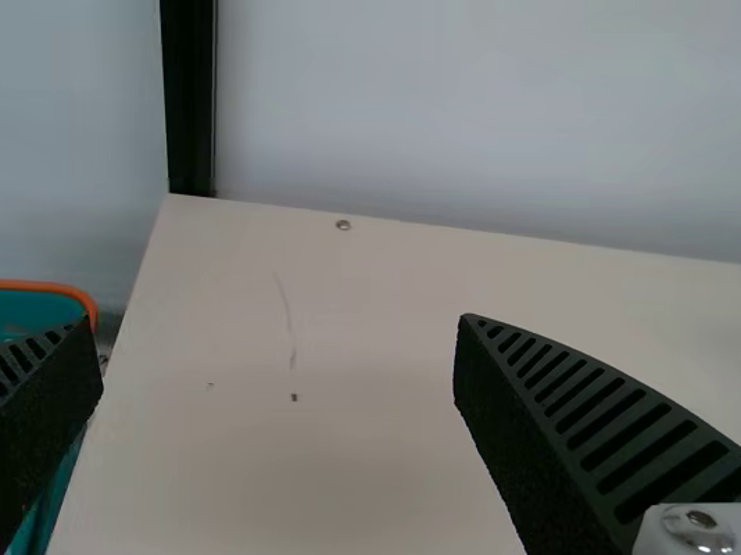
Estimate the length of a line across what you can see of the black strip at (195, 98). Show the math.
True size ≈ 4.0 cm
Endpoints: (165, 98), (214, 98)
Apparent size = 214 - 165 = 49 px
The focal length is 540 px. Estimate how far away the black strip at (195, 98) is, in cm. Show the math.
Distance = focal length · true size / apparent size = 540 · 4.0 / 49 = 44.1 cm
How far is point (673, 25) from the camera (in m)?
0.45
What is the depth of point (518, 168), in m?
0.55
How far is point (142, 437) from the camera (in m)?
0.34
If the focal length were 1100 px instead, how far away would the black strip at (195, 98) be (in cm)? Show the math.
Distance = focal length · true size / apparent size = 1100 · 4.0 / 49 = 89.8 cm
